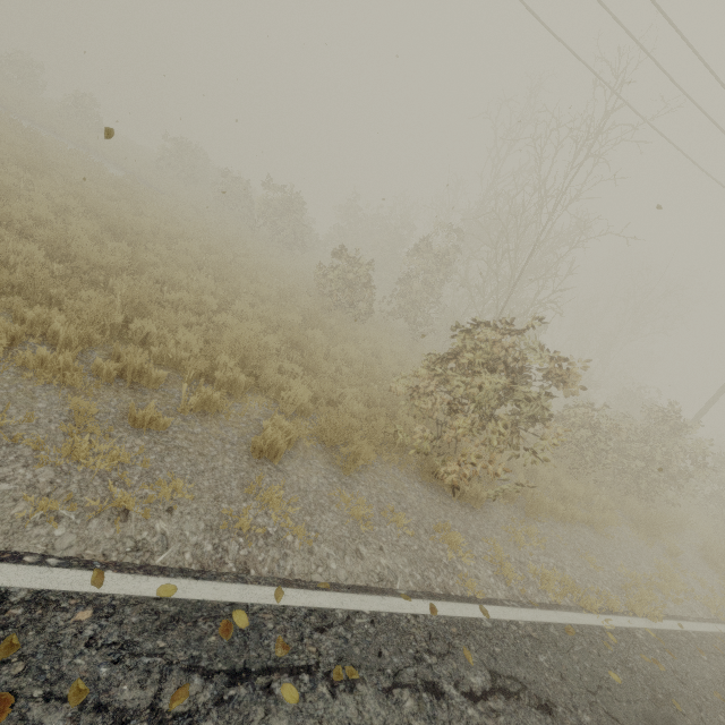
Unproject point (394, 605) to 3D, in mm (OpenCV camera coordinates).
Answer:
(329, 2480, 3699)

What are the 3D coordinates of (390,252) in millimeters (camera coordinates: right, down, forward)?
(1980, -7879, 25859)

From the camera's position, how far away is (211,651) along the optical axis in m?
2.56

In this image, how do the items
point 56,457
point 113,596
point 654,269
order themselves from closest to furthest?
point 113,596 < point 56,457 < point 654,269

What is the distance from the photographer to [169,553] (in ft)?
10.4

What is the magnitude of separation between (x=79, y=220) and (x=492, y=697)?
11.1 metres

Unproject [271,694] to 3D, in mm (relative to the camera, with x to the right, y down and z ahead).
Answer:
(-629, 2295, 2502)

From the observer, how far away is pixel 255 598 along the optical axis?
10.1 feet

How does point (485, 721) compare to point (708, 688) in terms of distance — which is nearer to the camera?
point (485, 721)

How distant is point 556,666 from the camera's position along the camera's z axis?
4.00 meters

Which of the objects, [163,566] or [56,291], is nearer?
[163,566]

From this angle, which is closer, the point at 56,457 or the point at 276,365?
the point at 56,457

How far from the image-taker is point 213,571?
3.19 m

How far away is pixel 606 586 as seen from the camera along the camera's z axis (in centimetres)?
645

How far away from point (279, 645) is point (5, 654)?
166 cm

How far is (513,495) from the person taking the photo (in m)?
7.41

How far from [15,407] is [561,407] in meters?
23.4

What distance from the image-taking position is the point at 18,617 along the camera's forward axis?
2236mm

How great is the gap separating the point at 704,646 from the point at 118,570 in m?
8.70

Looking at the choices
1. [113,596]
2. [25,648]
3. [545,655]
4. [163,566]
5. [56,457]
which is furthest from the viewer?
[545,655]

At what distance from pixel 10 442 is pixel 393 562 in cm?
415

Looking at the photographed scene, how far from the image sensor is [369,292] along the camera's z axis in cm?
1461
